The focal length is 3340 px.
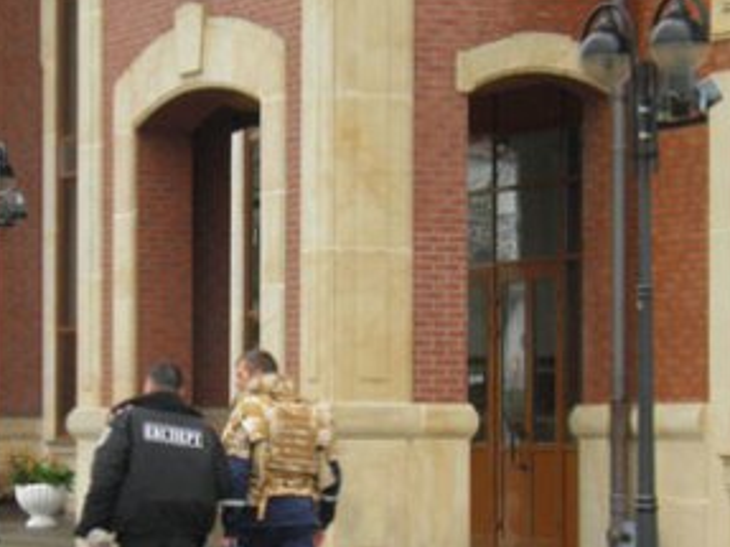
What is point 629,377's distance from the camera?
29063mm

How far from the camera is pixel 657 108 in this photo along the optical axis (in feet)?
77.0

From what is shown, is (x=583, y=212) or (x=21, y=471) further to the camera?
(x=21, y=471)

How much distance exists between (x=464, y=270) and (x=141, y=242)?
4.95 metres

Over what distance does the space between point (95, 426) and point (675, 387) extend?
22.6 feet

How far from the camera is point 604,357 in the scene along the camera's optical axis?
2961 cm

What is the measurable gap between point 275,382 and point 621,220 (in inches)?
462

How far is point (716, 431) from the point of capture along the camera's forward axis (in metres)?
27.8

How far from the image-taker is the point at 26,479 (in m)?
41.8

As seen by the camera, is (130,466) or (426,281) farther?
(426,281)

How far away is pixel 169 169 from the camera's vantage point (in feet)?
107

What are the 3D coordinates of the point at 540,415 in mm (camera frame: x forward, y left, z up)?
(31186, -1636, -1329)

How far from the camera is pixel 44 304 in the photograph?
146 feet

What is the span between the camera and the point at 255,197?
34.1 metres

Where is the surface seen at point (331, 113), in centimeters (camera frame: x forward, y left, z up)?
(2808, 28, 135)

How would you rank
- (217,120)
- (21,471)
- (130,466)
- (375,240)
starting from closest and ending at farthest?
(130,466)
(375,240)
(217,120)
(21,471)

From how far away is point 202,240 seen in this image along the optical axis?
34572 millimetres

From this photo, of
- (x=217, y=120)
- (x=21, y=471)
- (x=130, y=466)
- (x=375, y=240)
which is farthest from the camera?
(x=21, y=471)

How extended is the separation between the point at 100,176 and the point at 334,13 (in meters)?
5.52

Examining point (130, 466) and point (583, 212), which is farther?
point (583, 212)

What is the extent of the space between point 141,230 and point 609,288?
17.4 feet

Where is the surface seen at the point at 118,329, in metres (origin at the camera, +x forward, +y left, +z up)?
(32.62, 2.41, -0.55)

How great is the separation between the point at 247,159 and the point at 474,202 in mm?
2970
